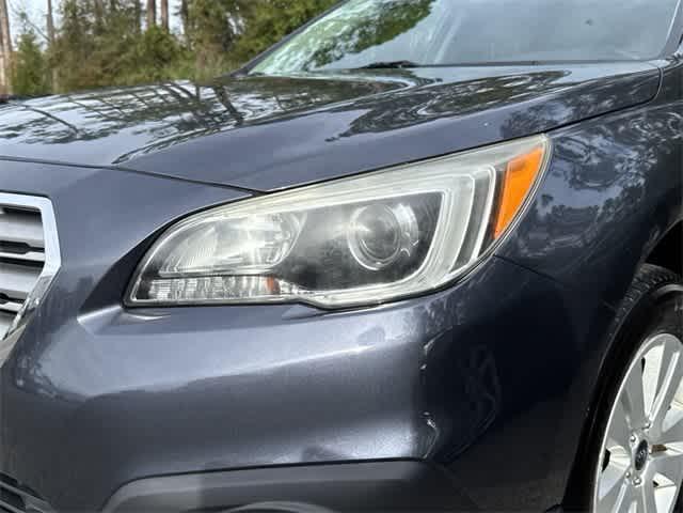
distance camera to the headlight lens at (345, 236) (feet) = 5.4
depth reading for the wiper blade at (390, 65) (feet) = 8.8
